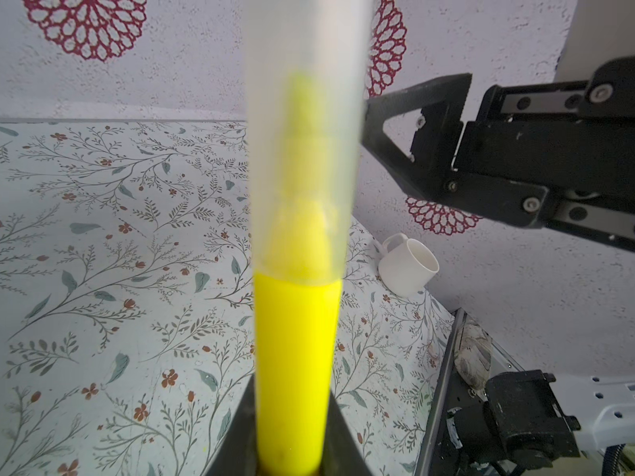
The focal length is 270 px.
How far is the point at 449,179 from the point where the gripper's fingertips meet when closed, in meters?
0.133

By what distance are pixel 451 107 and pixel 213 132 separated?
56.4 centimetres

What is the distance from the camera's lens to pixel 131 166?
41.1cm

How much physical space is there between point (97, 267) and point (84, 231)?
54mm

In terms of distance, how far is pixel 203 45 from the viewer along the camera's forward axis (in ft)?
1.758

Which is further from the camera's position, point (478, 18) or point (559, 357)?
point (559, 357)

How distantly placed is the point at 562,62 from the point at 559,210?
0.076 metres

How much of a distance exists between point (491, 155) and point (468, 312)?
2.123 ft

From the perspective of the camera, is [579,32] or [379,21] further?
[379,21]

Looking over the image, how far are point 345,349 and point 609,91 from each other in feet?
1.223

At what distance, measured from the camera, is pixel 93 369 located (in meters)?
0.237

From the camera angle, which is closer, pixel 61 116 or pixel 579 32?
pixel 579 32

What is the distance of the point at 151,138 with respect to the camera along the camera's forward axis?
1.552 feet

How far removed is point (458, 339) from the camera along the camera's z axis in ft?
1.884

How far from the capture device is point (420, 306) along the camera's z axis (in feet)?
1.958

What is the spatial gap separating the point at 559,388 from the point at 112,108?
79.7 cm

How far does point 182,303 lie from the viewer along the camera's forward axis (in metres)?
0.321

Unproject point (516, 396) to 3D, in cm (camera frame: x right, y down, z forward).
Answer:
(24.4, 18.4, 35.6)

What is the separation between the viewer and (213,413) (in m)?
0.269

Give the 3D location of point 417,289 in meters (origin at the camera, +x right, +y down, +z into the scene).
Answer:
(0.201, 0.100, 0.568)

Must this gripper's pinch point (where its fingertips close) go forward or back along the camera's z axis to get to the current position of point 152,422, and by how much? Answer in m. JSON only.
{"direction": "back", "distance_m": 0.030}

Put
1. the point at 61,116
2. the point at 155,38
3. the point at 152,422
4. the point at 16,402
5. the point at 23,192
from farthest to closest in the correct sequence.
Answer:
the point at 155,38 → the point at 61,116 → the point at 23,192 → the point at 16,402 → the point at 152,422

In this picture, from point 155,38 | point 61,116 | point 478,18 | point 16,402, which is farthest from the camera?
point 478,18

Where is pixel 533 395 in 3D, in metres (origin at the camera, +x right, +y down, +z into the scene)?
(0.260, 0.180, 0.351)

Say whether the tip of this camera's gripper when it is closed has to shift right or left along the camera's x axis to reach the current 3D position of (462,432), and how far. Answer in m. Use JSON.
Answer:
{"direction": "right", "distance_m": 0.051}

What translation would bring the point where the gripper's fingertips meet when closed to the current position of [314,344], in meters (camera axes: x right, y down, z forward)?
(0.008, -0.030, -0.043)

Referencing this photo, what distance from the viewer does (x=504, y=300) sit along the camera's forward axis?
646mm
